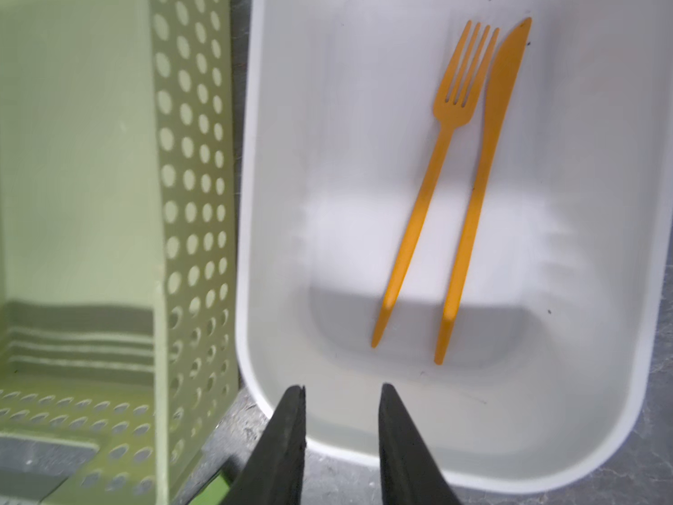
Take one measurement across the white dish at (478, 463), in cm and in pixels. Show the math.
Physical size ≈ 16.3 cm
Opposite edges: (240, 210), (669, 239)
Apparent size = sqrt((669 - 240)^2 + (239 - 210)^2) = 430 px
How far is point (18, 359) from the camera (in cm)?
23.5
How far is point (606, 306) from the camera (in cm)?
12.7
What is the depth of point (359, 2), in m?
0.181
